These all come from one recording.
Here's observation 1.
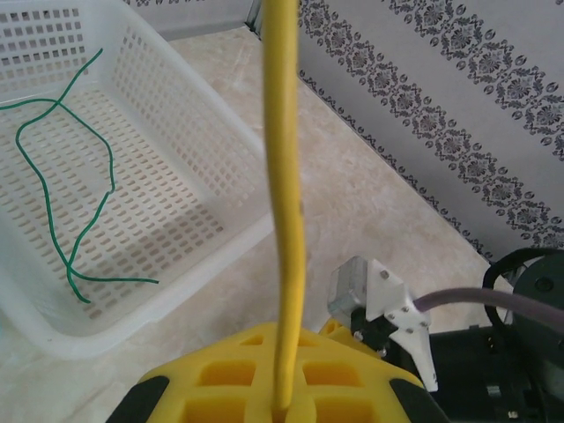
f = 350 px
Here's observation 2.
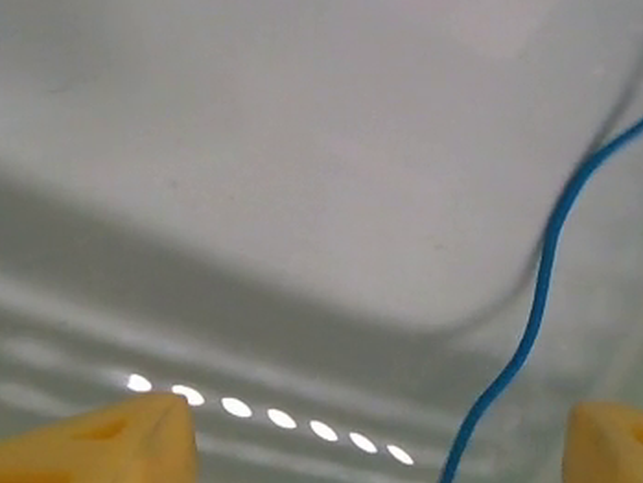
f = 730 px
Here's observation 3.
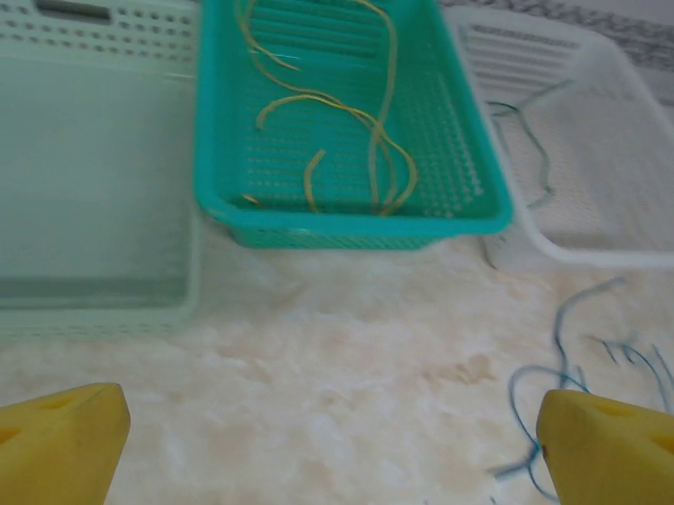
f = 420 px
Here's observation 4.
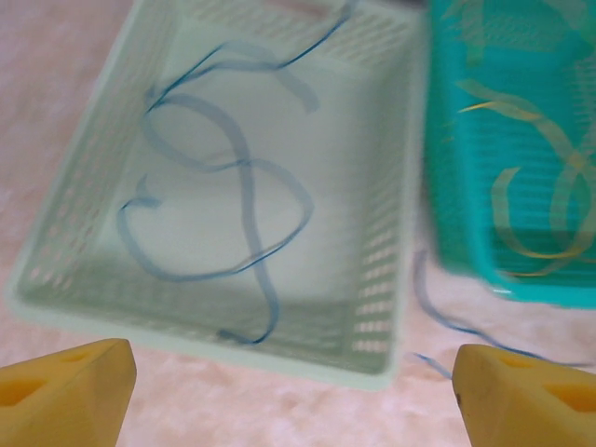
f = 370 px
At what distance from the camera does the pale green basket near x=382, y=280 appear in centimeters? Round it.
Estimated at 28 centimeters.

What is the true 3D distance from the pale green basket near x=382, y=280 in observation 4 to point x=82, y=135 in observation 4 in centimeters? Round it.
Around 25 centimeters, point to point.

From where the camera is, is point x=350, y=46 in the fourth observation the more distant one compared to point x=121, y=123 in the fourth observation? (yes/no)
Yes.

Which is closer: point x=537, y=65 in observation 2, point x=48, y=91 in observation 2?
Point x=48, y=91 in observation 2 sits closer.

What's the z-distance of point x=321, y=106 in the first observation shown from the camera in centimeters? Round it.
65 centimeters from the camera.

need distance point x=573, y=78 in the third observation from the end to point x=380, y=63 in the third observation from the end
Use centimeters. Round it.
Around 5 centimeters, point to point.

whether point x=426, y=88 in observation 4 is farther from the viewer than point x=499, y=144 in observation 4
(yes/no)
No.

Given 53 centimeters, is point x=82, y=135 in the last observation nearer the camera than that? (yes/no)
Yes.

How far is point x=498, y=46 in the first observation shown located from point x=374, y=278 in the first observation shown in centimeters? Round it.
They're about 51 centimeters apart.

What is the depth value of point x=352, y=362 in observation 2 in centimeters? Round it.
Roughly 17 centimeters from the viewpoint.

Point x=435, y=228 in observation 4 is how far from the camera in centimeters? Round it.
The camera is 36 centimeters from point x=435, y=228 in observation 4.

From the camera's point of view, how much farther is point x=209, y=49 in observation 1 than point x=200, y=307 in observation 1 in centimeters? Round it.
It's 24 centimeters farther away.

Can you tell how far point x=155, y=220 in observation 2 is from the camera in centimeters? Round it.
14 centimeters or so.

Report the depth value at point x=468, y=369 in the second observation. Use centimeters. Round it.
That's 18 centimeters.

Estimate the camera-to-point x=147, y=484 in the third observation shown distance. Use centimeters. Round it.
Looks like 29 centimeters.

